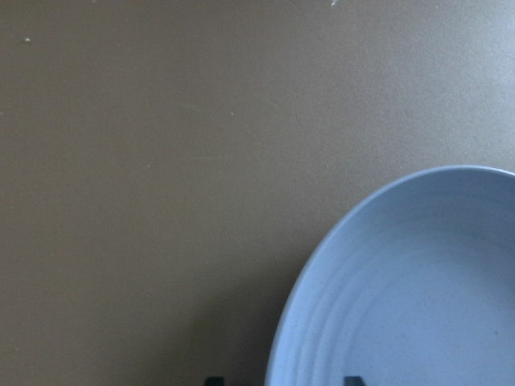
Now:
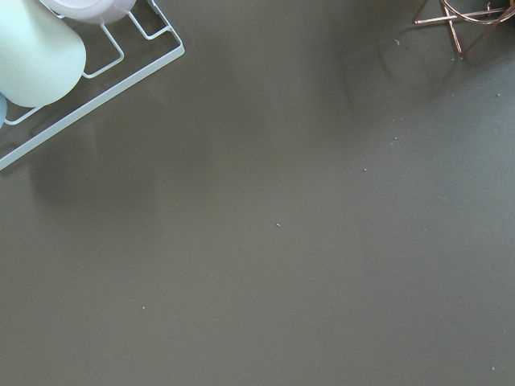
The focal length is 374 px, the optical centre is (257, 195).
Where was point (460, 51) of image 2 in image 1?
out of view
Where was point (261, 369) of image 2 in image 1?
out of view
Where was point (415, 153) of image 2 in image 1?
[142, 22]
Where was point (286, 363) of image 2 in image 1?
out of view
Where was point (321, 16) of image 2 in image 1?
out of view
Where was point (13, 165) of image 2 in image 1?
out of view
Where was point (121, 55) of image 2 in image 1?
out of view
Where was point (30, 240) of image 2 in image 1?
out of view
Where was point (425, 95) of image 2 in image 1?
out of view
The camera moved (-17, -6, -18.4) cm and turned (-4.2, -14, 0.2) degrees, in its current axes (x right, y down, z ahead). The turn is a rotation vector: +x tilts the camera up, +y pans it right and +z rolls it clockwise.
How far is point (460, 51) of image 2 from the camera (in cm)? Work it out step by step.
Match in image 1: out of view, so can't triangulate
Depth by eye: about 39.2 cm
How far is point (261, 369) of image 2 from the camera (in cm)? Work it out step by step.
Match in image 1: out of view, so can't triangulate
Depth by eye: about 34.1 cm
